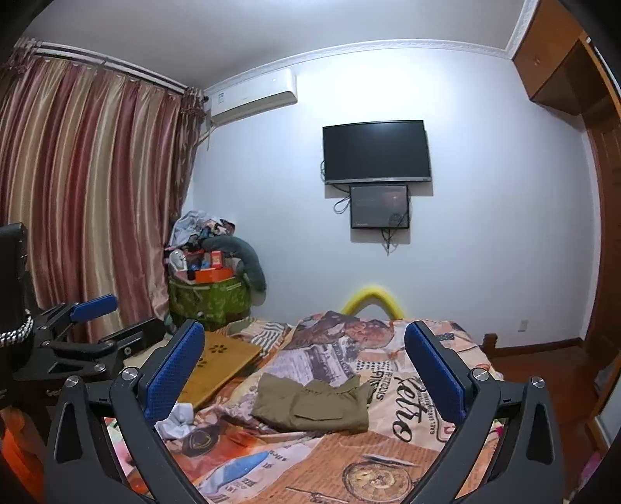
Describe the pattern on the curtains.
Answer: Vertical stripes
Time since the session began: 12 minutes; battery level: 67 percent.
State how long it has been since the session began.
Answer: It has been 12 minutes since the session began.
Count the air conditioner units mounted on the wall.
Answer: One
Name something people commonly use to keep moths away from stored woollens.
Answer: Cedar blocks
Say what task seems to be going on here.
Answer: Folding clothes on a bed
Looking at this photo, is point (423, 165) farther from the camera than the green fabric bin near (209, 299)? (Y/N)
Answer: N
